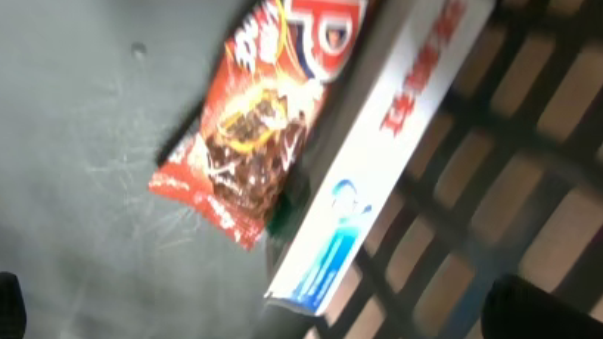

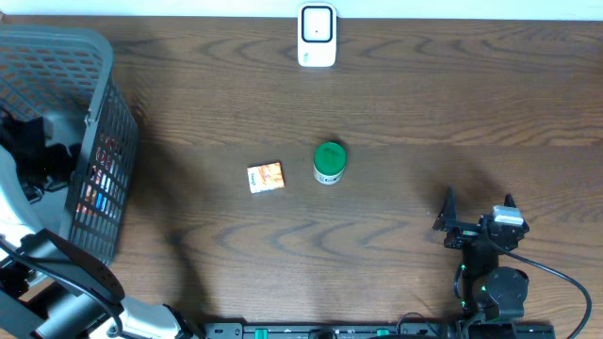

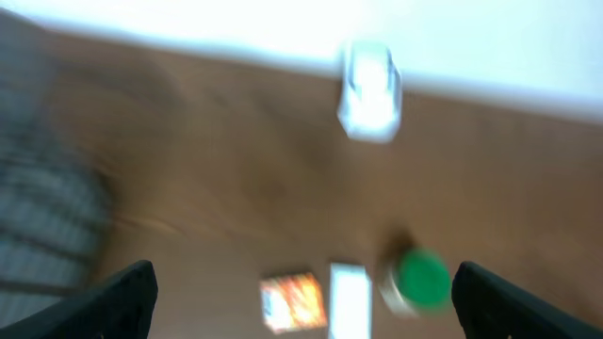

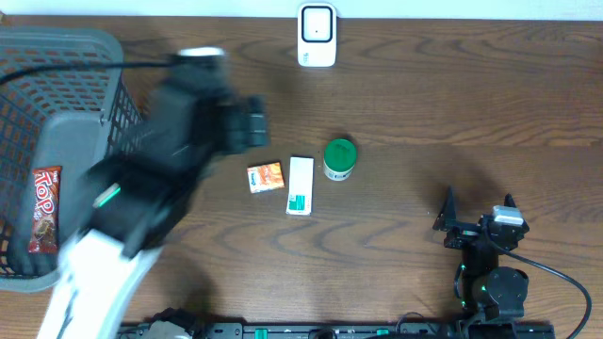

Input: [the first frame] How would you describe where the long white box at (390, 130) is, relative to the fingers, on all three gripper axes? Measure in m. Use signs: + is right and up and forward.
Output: [0.046, 0.003, 0.071]
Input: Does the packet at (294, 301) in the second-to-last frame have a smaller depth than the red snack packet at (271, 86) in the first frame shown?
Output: no
